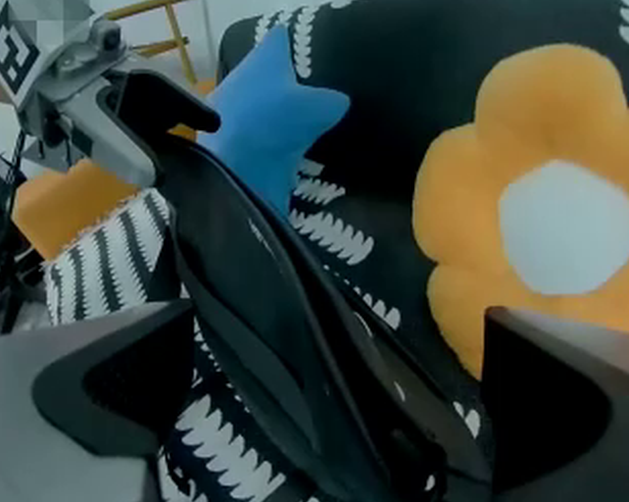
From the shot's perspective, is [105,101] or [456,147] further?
[456,147]

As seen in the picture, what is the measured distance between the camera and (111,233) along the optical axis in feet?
1.910

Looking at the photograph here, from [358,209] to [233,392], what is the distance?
267 mm

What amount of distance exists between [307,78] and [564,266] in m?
0.427

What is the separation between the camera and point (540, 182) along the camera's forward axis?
8.58 inches

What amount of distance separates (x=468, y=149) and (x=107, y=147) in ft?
0.963

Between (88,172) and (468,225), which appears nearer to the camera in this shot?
(468,225)

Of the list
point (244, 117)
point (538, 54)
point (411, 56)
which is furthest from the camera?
point (244, 117)

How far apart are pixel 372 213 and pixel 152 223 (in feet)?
1.364

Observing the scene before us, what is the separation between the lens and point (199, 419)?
0.974 ft

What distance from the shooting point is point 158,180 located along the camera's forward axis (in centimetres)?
19.4

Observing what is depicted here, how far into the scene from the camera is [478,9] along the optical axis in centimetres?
22.6

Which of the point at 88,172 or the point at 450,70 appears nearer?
the point at 450,70

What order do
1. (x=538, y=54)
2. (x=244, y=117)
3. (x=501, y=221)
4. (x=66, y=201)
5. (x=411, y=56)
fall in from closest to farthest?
(x=538, y=54) < (x=501, y=221) < (x=411, y=56) < (x=244, y=117) < (x=66, y=201)

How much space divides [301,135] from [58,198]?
0.537 m

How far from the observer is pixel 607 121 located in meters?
0.155

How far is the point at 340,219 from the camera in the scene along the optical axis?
0.422 metres

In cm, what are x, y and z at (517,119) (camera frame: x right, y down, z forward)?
(17.0, -10.2, 20.8)

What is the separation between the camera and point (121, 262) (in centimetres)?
51.3

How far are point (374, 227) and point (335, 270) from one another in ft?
0.243

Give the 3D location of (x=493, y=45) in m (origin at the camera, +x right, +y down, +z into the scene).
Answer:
(0.178, -0.194, 0.228)

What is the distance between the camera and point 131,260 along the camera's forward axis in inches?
20.00

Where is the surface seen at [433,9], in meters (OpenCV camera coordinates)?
(0.135, -0.269, 0.262)
